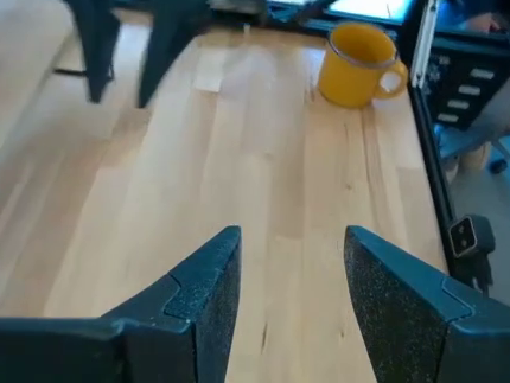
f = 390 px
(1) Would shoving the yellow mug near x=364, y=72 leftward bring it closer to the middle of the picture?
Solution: yes
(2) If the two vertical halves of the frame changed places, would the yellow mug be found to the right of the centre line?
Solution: no
